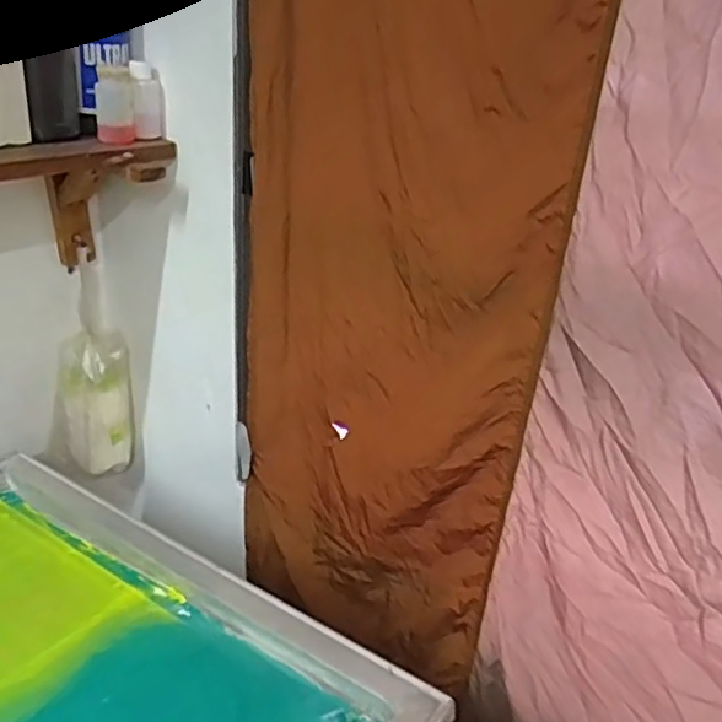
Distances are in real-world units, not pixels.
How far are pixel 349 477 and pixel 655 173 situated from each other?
1.694 feet

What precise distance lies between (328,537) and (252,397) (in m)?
0.22

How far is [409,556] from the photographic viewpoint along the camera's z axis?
0.87m

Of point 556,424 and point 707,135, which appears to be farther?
point 556,424

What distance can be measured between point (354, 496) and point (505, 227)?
401mm

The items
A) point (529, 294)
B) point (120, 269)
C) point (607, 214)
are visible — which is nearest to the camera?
point (607, 214)

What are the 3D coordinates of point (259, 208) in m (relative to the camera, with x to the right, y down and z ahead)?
(-0.124, -0.187, 0.835)

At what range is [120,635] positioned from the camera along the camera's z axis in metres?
0.67

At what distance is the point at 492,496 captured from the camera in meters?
0.73

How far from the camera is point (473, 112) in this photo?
620 millimetres

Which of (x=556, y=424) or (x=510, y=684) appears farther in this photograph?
(x=510, y=684)

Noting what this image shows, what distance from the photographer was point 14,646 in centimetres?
65.8

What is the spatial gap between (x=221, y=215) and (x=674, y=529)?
631 mm

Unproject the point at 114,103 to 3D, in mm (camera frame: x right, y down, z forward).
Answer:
(-299, -312, 829)

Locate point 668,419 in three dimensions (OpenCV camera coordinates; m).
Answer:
(0.253, 0.048, 0.562)

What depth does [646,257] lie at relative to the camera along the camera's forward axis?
0.55 m

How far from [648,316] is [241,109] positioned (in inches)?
20.46

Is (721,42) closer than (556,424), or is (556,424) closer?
(721,42)

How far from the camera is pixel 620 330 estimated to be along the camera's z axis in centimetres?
57.6

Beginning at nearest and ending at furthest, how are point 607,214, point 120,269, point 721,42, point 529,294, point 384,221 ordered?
point 721,42 → point 607,214 → point 529,294 → point 384,221 → point 120,269

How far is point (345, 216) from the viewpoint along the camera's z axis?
0.76m

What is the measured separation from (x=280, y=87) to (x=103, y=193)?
399 millimetres

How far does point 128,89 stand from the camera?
830mm
